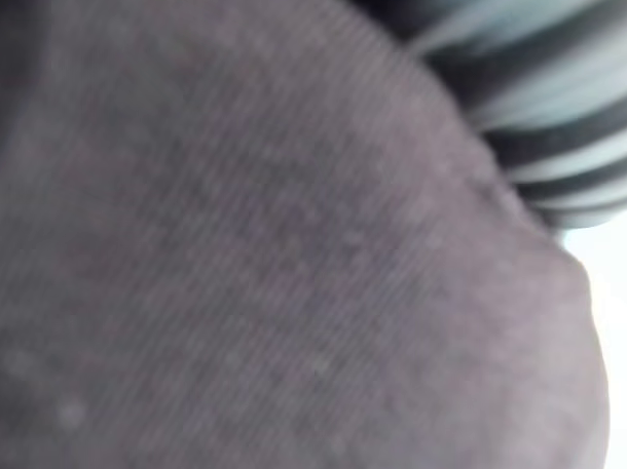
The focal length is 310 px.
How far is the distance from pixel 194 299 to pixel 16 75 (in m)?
0.045

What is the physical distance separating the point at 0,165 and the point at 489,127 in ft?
0.274

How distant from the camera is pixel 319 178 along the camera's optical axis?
0.180 feet

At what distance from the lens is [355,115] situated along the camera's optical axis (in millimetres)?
46

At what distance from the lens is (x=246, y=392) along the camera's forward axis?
53 millimetres

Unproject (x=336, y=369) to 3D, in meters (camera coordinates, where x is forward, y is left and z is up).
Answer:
(0.046, -0.003, -0.020)

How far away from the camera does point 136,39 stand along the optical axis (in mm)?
53

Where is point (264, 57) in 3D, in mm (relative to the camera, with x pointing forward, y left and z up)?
(50, 8, 28)

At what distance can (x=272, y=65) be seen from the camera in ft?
0.163

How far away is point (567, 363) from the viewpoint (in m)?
0.056

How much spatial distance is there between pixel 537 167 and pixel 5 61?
0.319 ft

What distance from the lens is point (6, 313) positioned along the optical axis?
51 mm

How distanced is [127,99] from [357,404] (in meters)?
0.060

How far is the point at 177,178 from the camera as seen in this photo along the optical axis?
53mm

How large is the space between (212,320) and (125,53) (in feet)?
0.151

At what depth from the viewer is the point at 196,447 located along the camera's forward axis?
52 mm

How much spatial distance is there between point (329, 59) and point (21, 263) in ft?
0.190

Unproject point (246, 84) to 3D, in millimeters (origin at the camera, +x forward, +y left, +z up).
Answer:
(54, 11, 25)
